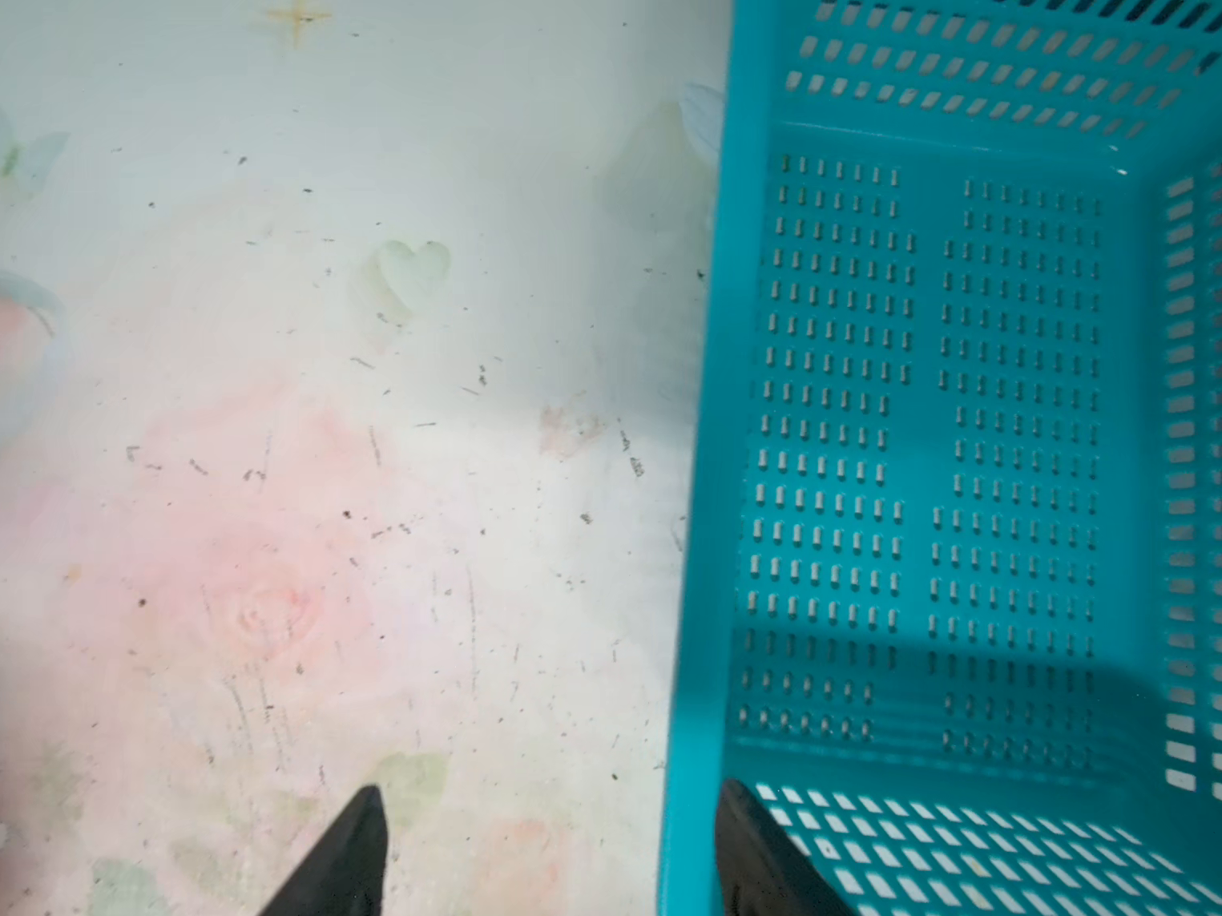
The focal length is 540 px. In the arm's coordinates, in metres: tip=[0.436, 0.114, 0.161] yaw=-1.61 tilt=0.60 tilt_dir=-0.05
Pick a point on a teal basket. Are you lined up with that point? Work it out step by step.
Teal basket: pixel (706, 498)
Going straight down, the gripper lands at: (533, 670)
Error right in the picture ~ 0.046 m
Error up in the picture ~ 0.057 m
Picture right, in the arm's axes = (cos(yaw), sin(yaw)) = (cos(-1.61), sin(-1.61)) = (-0.039, -0.999)
Picture up, in the arm's axes = (-sin(yaw), cos(yaw)) = (0.999, -0.039)
Move = error right * picture right + error up * picture up = 0.046 * (-0.039, -0.999) + 0.057 * (0.999, -0.039) = (0.055, -0.048) m
Target = tip + move = (0.436, 0.114) + (0.055, -0.048) = (0.491, 0.066) m
Length of the move = sqrt(0.055**2 + (-0.048)**2) = 0.073 m
Lined up (within 0.02 m)? 0.073 >= 0.02, so no
